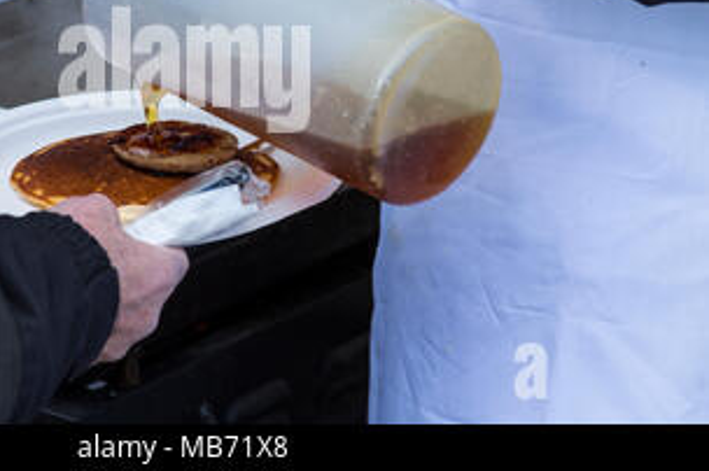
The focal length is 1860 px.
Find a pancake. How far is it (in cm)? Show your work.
Pixel: (106, 173)
Edge pixels: (10, 176), (278, 171)
Apparent span = sqrt((278 - 10)**2 + (176 - 171)**2) = 268 px
Real span ~ 17.2 cm
Depth = focal length * real span / apparent span = 1860 * 17.2 / 268 = 119.4 cm
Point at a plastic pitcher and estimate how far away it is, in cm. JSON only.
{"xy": [295, 36], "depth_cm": 98.6}
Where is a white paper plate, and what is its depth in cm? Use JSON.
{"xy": [89, 115], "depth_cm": 130.9}
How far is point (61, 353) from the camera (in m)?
0.90
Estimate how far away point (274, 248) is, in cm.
112.5
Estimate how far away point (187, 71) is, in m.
1.03
